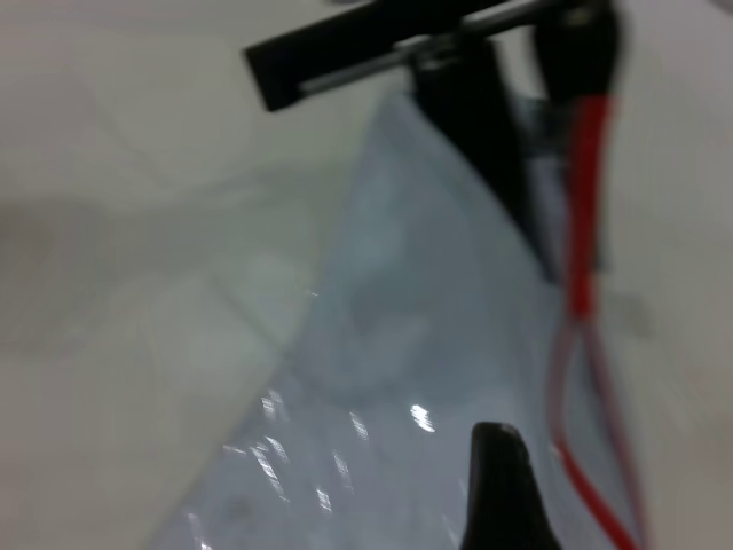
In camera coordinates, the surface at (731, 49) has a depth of 450 mm.
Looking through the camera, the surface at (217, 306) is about 401 mm away.
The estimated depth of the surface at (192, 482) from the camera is 353 mm.
